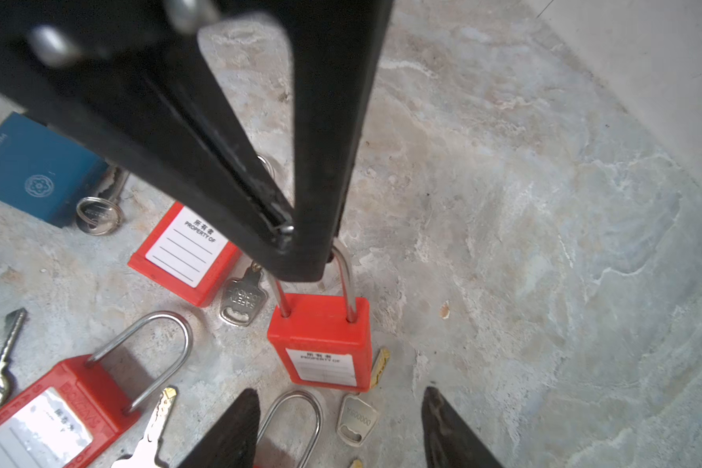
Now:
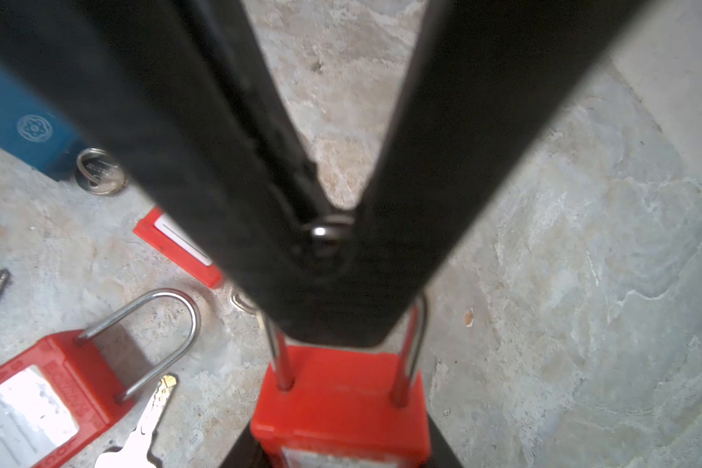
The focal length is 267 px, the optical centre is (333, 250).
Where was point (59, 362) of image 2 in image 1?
[72, 383]
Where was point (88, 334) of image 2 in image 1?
[96, 357]
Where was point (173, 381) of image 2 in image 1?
[173, 392]
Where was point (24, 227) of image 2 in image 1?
[36, 270]
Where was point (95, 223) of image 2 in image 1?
[96, 260]
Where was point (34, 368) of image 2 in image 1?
[51, 389]
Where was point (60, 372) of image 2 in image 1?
[74, 391]
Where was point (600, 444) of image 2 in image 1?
[586, 419]
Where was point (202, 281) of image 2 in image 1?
[191, 302]
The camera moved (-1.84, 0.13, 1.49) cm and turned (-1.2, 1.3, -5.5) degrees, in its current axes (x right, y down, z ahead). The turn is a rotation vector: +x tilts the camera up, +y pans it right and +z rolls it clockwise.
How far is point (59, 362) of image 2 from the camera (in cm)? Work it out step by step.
In image 1: (72, 383)
Lens distortion: small, but non-square pixels can throw off triangulation
Depth: about 9.6 cm
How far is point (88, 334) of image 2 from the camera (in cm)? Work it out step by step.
In image 1: (96, 357)
Lens distortion: small, but non-square pixels can throw off triangulation
Depth: about 10.7 cm
